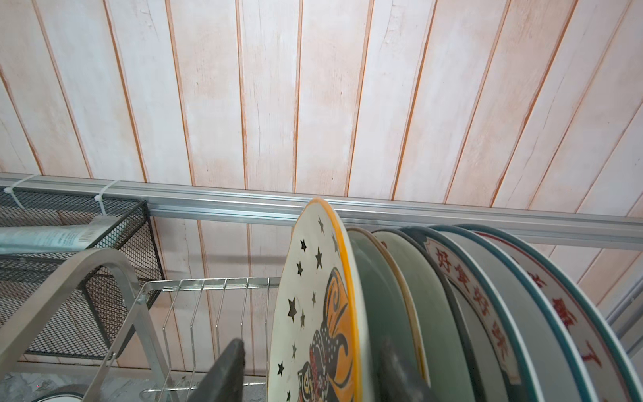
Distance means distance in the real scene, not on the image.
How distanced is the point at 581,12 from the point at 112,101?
537 mm

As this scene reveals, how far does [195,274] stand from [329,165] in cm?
28.5

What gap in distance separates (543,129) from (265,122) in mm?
351

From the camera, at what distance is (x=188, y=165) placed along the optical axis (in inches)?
14.11

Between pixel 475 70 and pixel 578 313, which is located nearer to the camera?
pixel 578 313

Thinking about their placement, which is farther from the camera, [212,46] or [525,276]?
[212,46]

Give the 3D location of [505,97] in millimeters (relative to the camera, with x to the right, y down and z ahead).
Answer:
(220, -117, 328)

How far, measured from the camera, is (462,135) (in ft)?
1.145

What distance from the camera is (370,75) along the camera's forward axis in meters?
0.316

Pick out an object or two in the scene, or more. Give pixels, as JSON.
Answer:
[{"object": "star plate", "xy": [313, 287]}]

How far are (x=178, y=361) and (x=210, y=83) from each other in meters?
0.509

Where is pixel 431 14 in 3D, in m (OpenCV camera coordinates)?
(0.117, -0.188, 0.291)

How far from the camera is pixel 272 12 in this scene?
286mm

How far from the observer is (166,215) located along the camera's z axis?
0.340 m

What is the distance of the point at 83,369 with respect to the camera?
19.85 inches

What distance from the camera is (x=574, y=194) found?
38.5cm

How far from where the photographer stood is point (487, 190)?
0.383 meters

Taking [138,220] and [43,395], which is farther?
[43,395]
